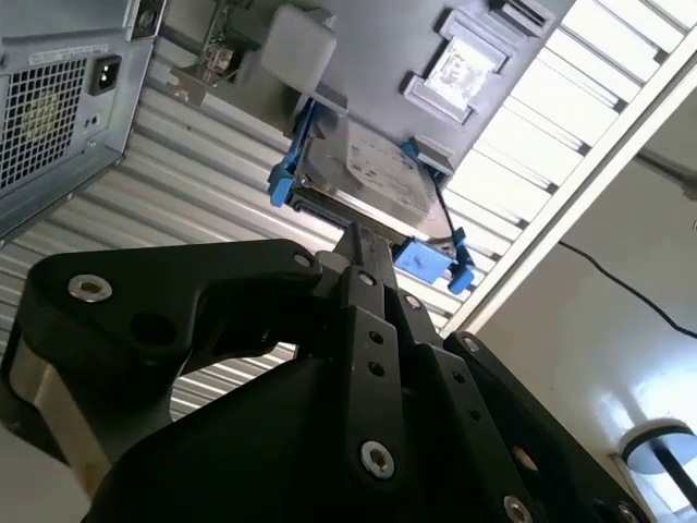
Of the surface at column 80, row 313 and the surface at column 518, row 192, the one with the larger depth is the surface at column 518, row 192.
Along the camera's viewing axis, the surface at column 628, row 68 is 12.8 inches out.
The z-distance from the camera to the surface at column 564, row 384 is 65.3 inches.
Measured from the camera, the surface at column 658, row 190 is 47.6 inches away.
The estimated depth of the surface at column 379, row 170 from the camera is 10.6 inches.
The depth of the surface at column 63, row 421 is 2.6 inches.
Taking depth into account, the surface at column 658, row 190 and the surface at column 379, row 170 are 50.5 inches apart.
